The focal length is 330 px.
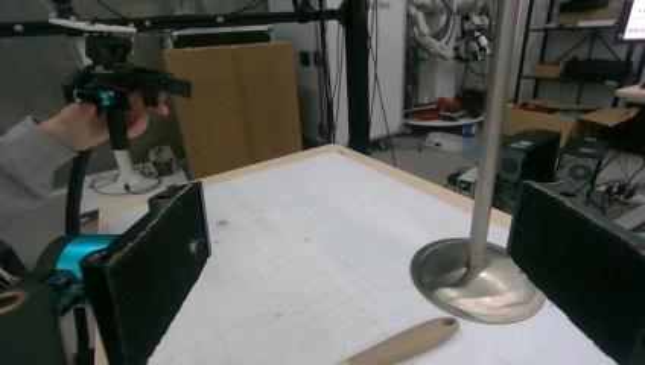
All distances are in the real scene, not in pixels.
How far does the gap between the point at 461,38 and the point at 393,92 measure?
889 mm

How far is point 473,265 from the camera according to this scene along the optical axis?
388 mm

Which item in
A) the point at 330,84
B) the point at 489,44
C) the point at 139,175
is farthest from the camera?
the point at 489,44

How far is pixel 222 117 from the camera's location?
1.95m

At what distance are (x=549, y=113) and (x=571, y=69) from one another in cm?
50.3

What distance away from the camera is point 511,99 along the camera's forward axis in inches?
123.19

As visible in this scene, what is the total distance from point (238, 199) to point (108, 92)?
11.73 inches

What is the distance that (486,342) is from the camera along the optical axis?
313 mm

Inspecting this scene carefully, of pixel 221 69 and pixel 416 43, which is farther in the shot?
pixel 416 43

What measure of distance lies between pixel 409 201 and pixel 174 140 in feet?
7.79

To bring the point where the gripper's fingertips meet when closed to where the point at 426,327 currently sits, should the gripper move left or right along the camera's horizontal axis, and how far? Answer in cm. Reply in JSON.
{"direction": "right", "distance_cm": 9.2}

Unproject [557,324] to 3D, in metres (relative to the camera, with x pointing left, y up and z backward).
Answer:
(-0.233, -0.142, -0.325)

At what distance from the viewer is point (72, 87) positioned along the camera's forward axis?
404mm

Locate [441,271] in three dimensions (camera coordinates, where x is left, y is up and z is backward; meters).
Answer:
(-0.145, -0.108, -0.399)

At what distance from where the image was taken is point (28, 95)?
210.1cm

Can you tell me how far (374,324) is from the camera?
34.3cm

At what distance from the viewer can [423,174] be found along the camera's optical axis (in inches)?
90.32

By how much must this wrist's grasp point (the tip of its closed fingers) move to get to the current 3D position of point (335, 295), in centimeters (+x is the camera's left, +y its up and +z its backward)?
(-0.6, -12.6, -27.2)

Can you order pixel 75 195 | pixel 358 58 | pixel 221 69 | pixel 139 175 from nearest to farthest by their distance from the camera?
pixel 75 195 → pixel 358 58 → pixel 221 69 → pixel 139 175

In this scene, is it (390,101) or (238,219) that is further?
(390,101)

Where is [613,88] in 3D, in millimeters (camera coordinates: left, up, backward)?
(-2222, 710, -2504)

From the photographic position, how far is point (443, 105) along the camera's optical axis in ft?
10.06

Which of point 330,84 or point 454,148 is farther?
point 454,148

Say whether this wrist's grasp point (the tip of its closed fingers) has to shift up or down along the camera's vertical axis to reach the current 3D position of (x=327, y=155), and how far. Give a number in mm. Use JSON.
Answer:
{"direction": "up", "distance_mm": 71}

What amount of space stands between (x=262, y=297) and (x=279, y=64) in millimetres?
1840

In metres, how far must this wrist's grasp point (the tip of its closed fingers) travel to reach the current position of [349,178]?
0.57

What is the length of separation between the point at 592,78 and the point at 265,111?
2.51 m
